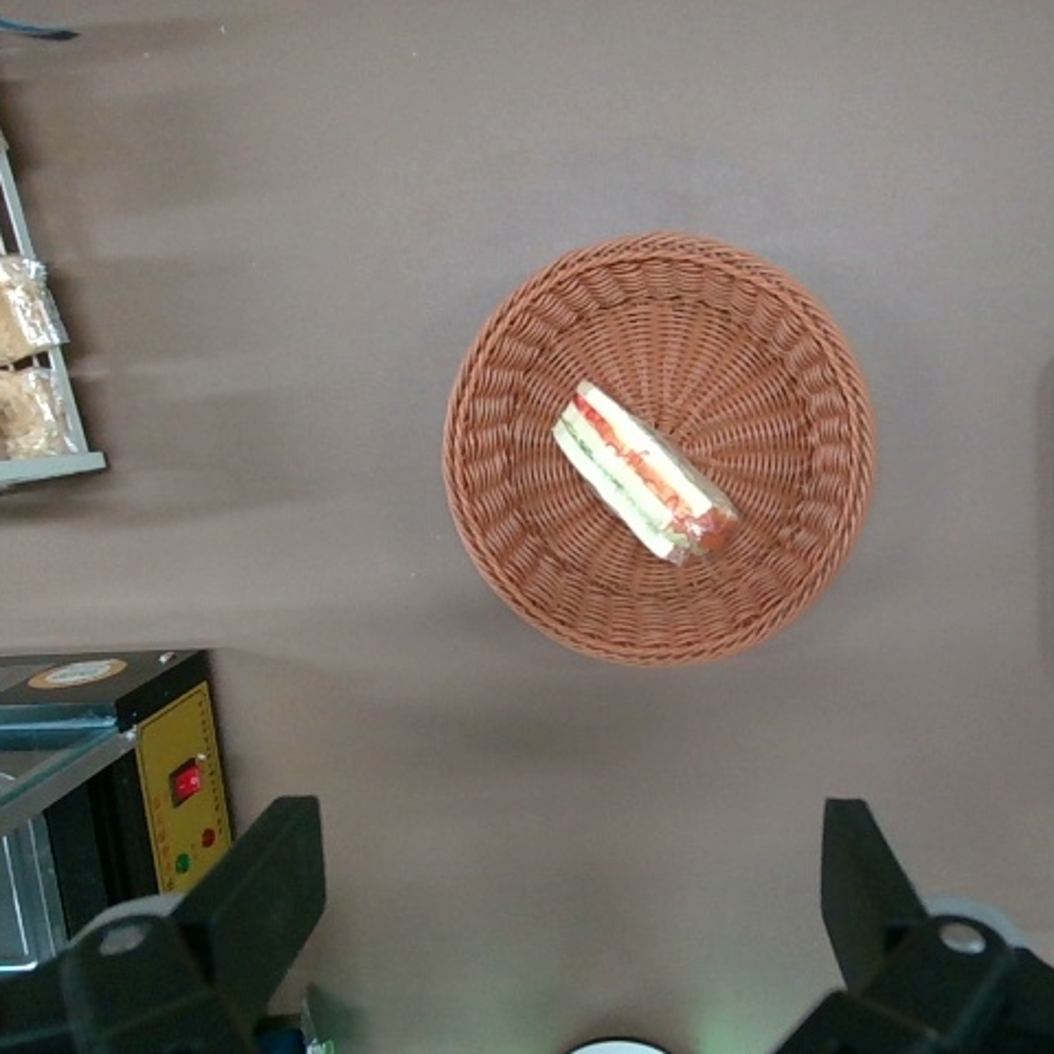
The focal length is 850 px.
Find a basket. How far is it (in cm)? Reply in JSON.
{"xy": [692, 330], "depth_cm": 60.3}
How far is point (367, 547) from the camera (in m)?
0.65
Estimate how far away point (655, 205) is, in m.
0.60
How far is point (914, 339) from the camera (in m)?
0.61
